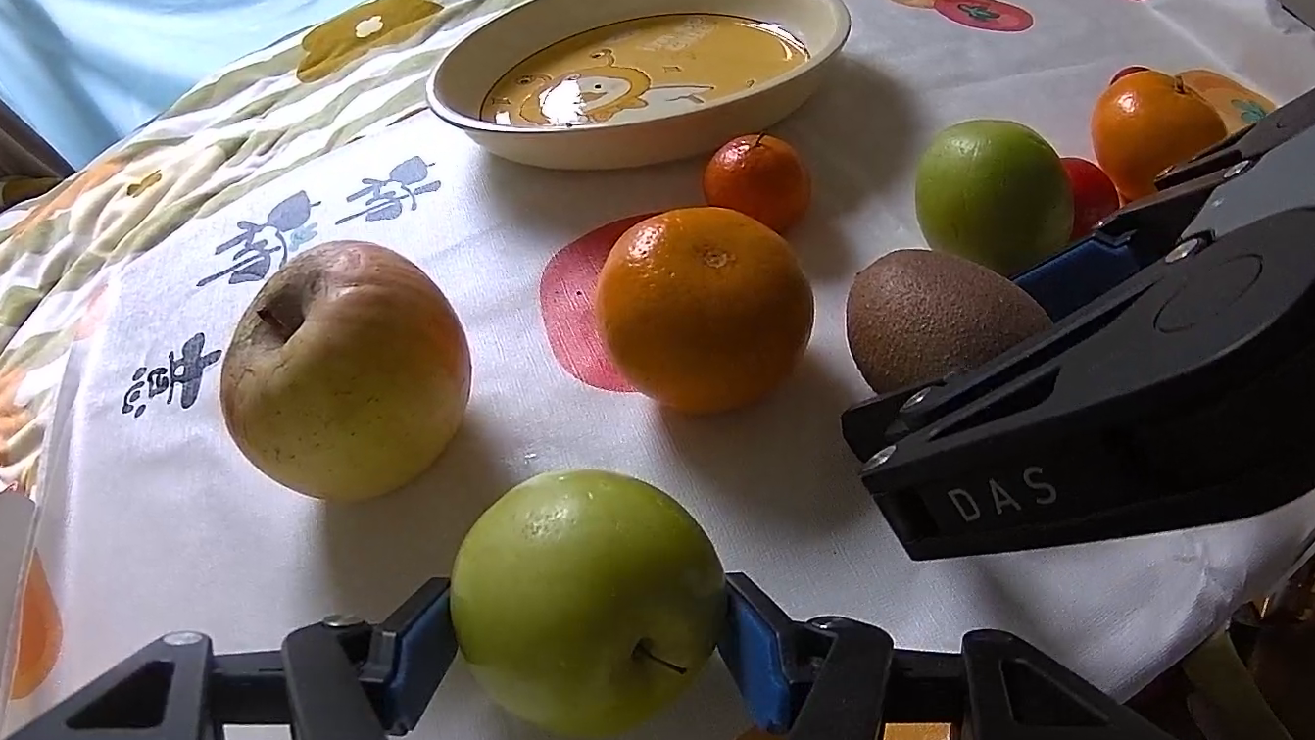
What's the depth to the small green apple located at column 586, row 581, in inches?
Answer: about 4.8 in
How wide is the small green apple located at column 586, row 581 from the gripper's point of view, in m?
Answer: about 0.050 m
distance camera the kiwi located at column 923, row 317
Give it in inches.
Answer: about 6.6 in
